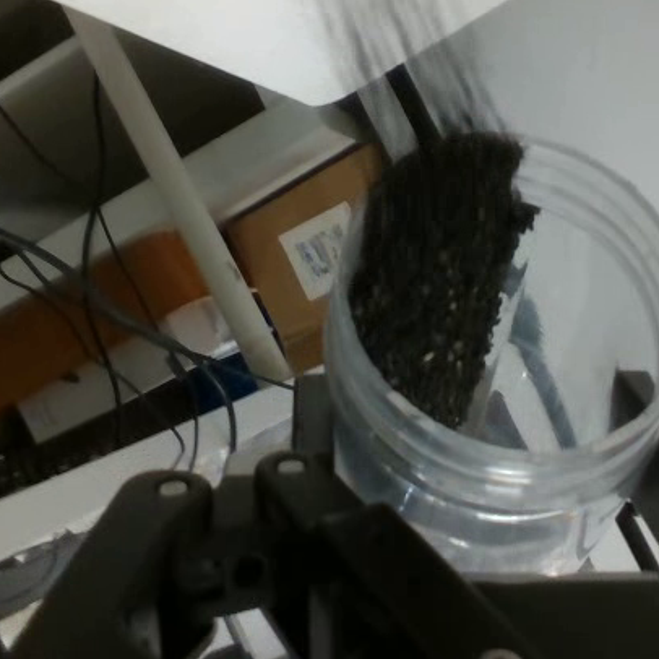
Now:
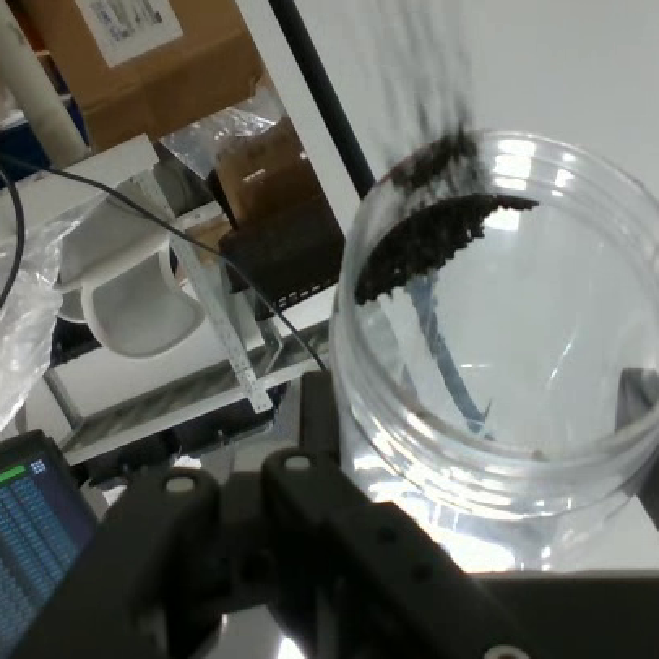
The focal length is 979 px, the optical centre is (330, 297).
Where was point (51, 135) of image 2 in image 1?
[258, 360]
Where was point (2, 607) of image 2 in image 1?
out of view
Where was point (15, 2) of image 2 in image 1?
[233, 245]
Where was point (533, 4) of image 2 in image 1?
out of view
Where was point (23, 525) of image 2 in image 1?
out of view
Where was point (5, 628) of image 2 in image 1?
out of view
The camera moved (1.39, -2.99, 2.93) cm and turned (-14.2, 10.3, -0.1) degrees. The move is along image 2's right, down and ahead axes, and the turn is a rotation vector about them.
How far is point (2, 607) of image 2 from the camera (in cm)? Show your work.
In image 1: out of view, so can't triangulate
Depth by eye ≈ 88.9 cm
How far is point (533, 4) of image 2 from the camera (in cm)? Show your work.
In image 1: out of view, so can't triangulate
Depth by eye ≈ 92.7 cm
